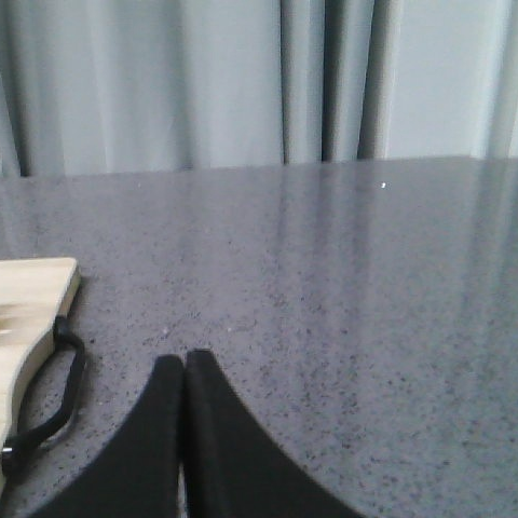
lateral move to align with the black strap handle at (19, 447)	Left 6.8cm.
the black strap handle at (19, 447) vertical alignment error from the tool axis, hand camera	Down 8.2cm.
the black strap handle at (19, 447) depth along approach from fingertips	7.7cm.
